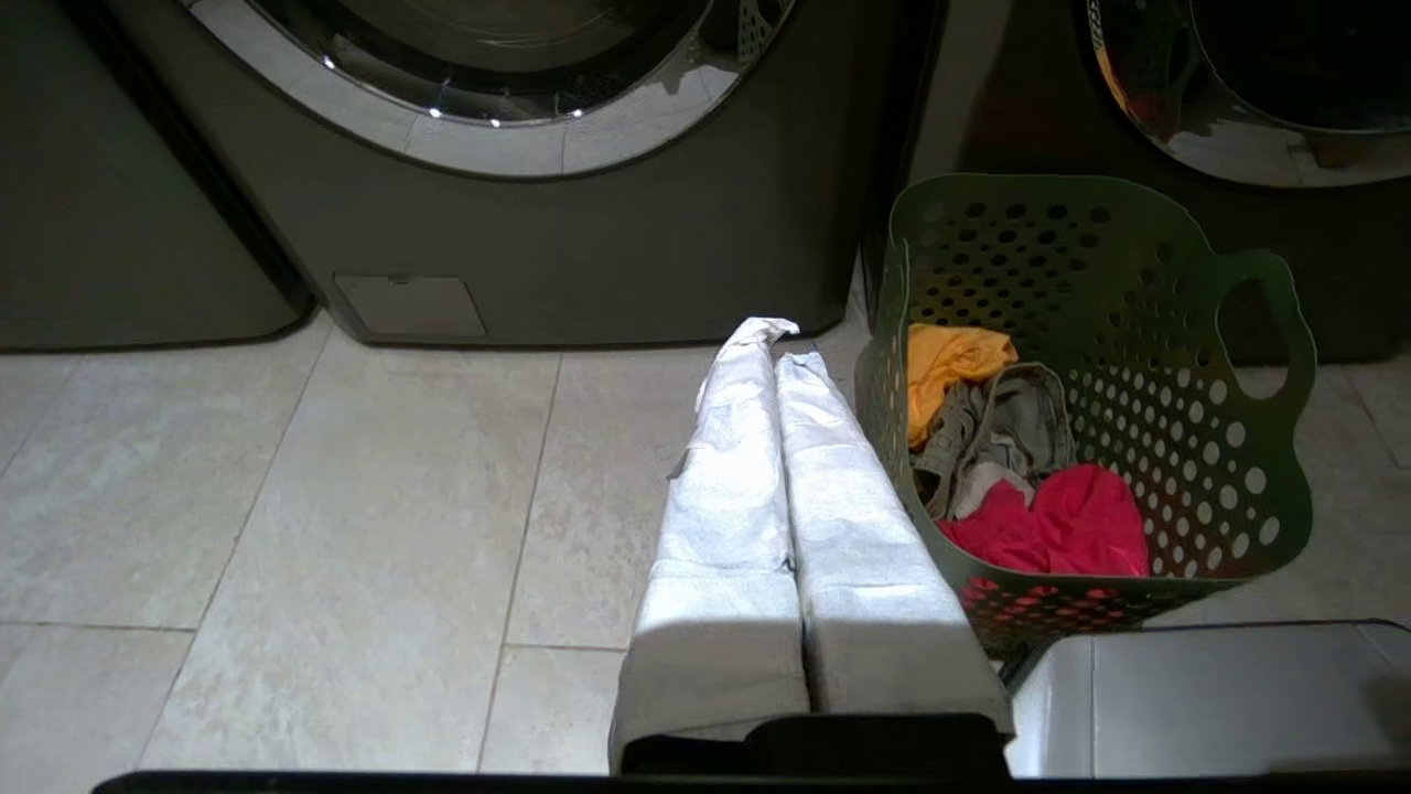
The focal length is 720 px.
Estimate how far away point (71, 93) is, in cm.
67.9
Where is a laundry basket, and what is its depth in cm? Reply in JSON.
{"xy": [1070, 263], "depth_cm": 73.7}
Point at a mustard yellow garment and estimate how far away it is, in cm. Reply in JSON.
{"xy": [952, 354], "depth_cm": 77.9}
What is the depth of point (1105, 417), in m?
0.738
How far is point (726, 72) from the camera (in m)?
0.624
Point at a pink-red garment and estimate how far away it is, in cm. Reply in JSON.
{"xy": [1075, 533], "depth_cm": 66.4}
